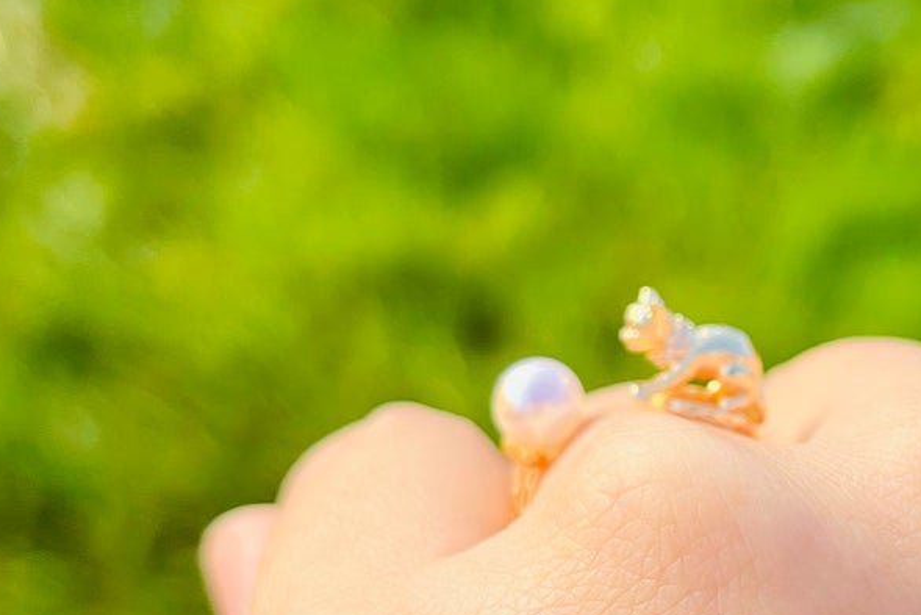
what is distance of the pearl ring to the camera
about 22.6 centimetres
how far is it the pearl ring @ (673, 390) to pixel (673, 363)
about 0.3 centimetres
how far away is pixel (673, 363) from the camera in this shot
about 22.8 centimetres
Tell me how far into the scene pixel (382, 539) sits, measured from the camera.
about 20.2 centimetres
